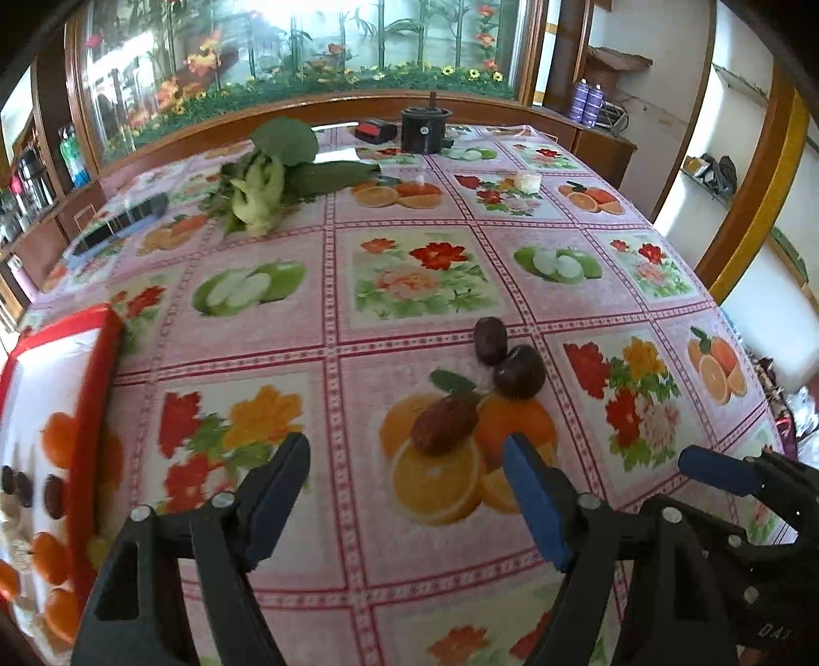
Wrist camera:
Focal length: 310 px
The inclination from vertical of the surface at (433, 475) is 90°.
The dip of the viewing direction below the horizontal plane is 51°.
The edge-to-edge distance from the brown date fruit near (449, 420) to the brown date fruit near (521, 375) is 18 mm.
